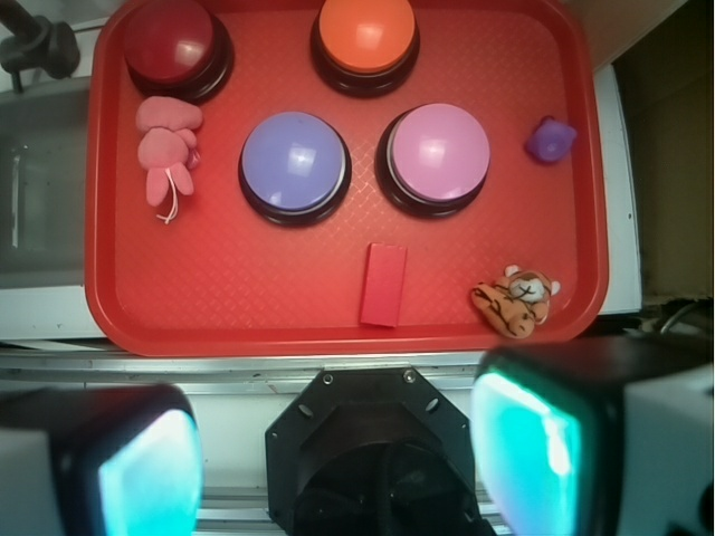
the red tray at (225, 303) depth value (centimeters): 29
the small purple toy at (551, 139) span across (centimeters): 3
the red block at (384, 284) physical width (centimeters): 3
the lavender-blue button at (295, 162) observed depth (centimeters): 26
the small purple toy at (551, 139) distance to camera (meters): 0.27
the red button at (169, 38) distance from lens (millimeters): 262
